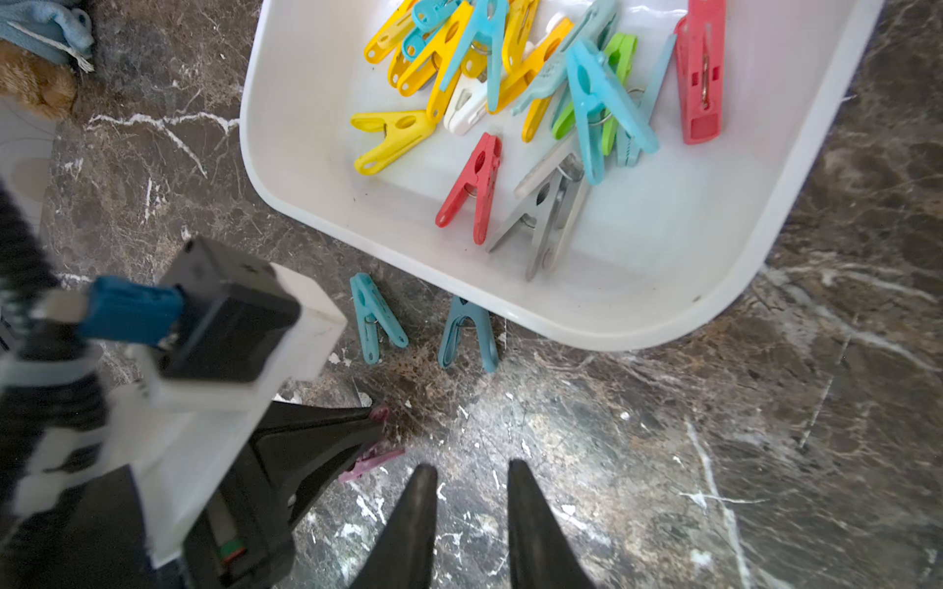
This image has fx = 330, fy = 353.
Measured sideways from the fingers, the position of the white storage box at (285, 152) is 11 centimetres to the left.
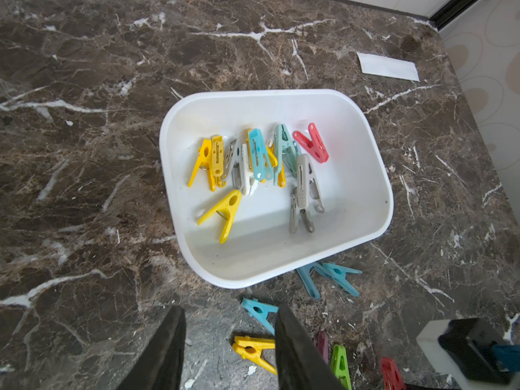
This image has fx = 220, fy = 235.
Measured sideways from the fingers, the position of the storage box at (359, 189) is 17 centimetres to the right.
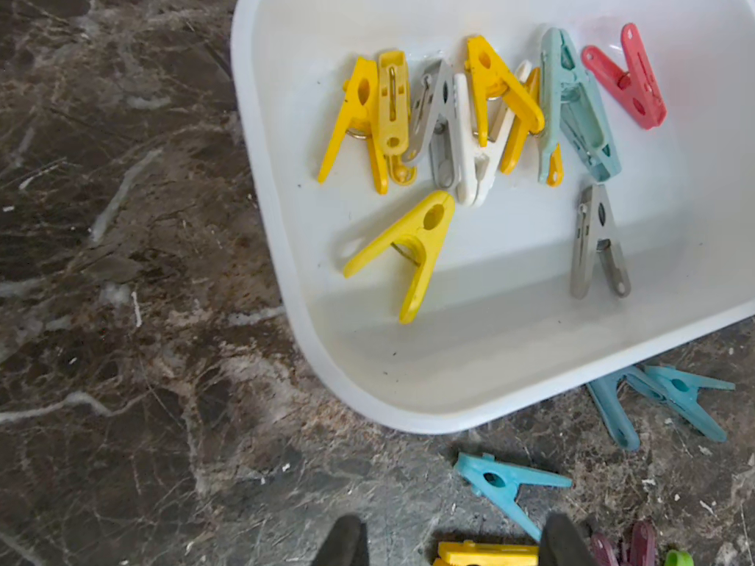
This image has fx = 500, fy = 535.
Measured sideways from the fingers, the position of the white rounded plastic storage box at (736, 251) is 15 centimetres to the right.
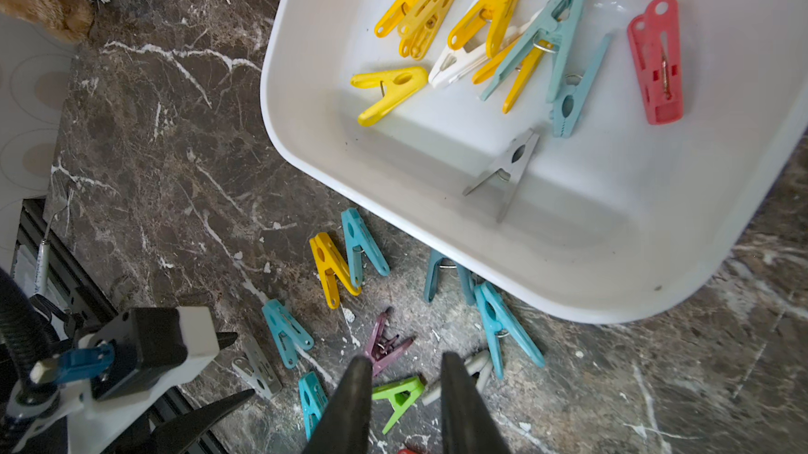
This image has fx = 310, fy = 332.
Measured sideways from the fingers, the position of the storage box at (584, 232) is 11 centimetres to the right.
